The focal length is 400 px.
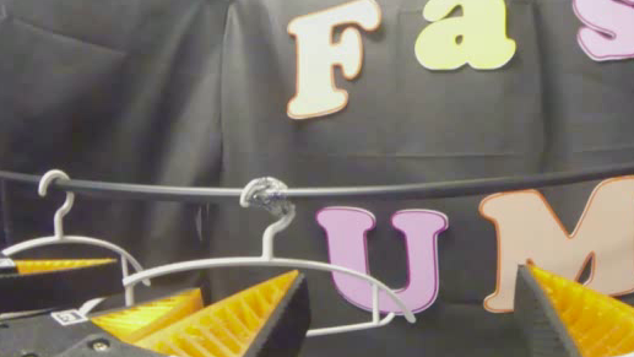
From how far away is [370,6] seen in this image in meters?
0.968

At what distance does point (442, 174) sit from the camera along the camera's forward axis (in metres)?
0.837

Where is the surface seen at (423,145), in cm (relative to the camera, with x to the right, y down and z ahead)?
(24.2, -8.4, 86.4)

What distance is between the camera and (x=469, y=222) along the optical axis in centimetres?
79.8

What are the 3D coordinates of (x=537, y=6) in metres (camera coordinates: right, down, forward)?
(0.529, -0.470, 0.755)

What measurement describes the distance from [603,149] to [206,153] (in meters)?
1.012

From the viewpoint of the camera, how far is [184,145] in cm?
104.2

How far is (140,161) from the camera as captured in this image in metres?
0.923

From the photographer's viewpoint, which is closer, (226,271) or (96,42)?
(96,42)

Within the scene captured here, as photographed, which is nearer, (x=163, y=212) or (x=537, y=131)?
(x=537, y=131)

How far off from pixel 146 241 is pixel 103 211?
0.147m

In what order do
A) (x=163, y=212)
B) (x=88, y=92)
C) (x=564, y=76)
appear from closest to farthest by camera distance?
1. (x=564, y=76)
2. (x=88, y=92)
3. (x=163, y=212)

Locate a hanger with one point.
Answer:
(258, 263)

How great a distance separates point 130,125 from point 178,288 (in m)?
0.487

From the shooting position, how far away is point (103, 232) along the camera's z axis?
0.814 meters

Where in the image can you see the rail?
(418,189)

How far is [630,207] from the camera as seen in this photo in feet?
2.036

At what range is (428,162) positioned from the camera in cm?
85.4

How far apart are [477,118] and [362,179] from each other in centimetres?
31.5
